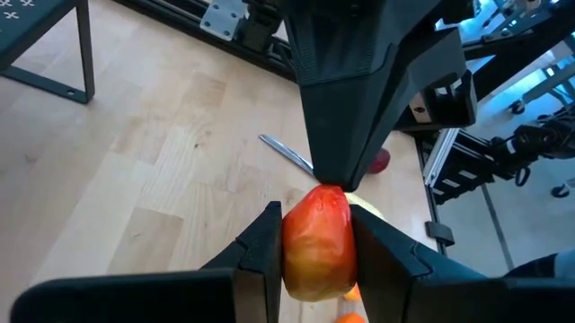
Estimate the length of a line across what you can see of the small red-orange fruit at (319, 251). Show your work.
True size ≈ 3.6 cm
Opposite edges: (317, 186), (321, 300)
Apparent size = √((321 − 317)² + (300 − 186)²) = 114 px
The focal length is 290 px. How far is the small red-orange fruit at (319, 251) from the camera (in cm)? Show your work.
Depth = focal length × true size ÷ apparent size = 290 × 3.6 ÷ 114 = 9.2 cm
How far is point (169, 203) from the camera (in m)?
0.301
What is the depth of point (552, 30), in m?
0.386
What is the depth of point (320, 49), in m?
0.105
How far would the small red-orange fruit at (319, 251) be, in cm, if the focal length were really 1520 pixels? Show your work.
Depth = focal length × true size ÷ apparent size = 1520 × 3.6 ÷ 114 = 48.0 cm
